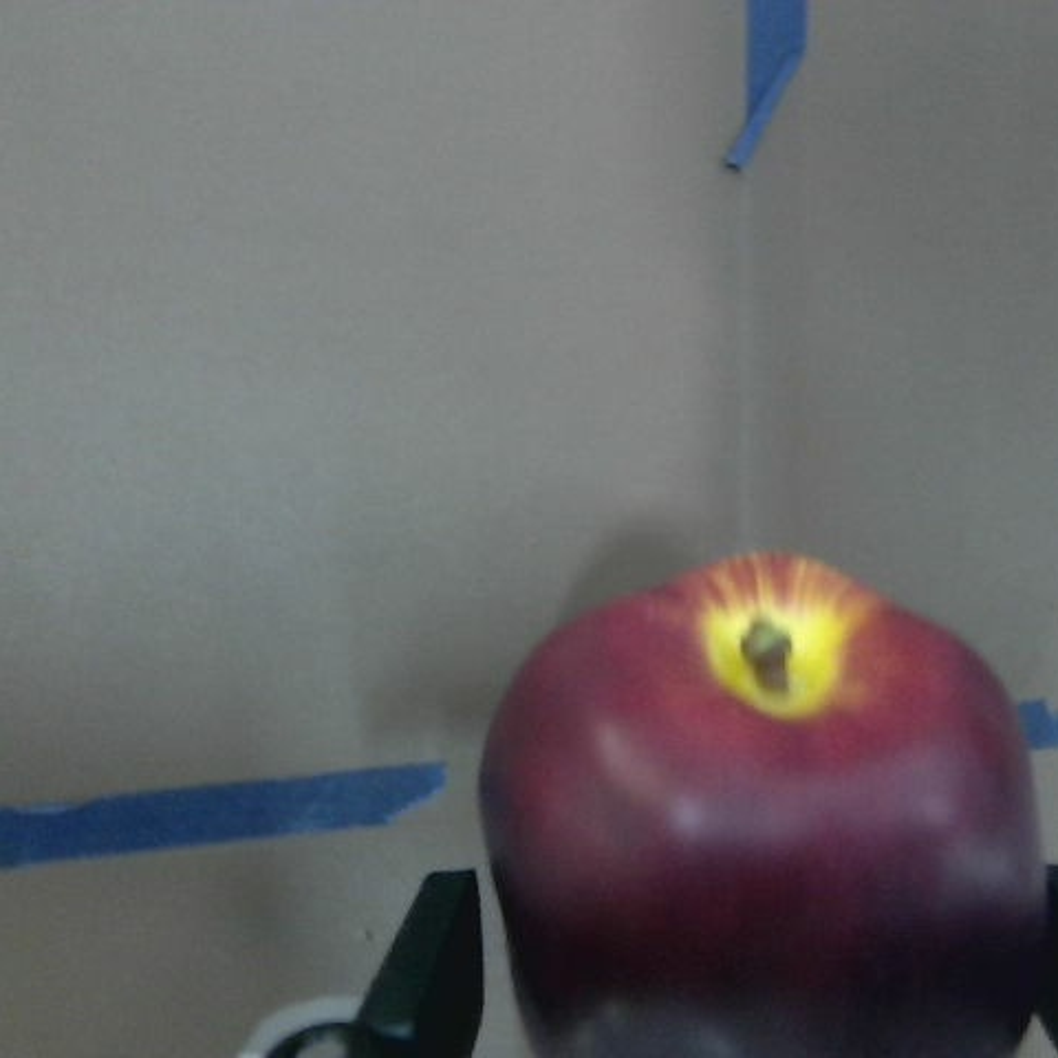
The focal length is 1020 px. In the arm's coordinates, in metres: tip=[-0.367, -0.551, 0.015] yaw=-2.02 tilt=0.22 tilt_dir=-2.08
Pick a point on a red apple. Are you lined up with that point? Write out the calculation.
Red apple: pixel (761, 825)
Spot straight below the gripper: (750, 899)
Offset right in the image ~ -0.007 m
Offset up in the image ~ 0.026 m
Image right, in the arm's axes = (cos(yaw), sin(yaw)) = (cos(-2.02), sin(-2.02)) = (-0.434, -0.901)
Image up, in the arm's axes = (-sin(yaw), cos(yaw)) = (0.901, -0.434)
Move = offset right * image right + offset up * image up = -0.007 * (-0.434, -0.901) + 0.026 * (0.901, -0.434) = (0.026, -0.005) m
Goal = tip + move = (-0.367, -0.551) + (0.026, -0.005) = (-0.341, -0.556) m
Length of the move = sqrt(0.026**2 + (-0.005)**2) = 0.026 m
Lined up (within 0.02 m)? 0.026 >= 0.02, so no
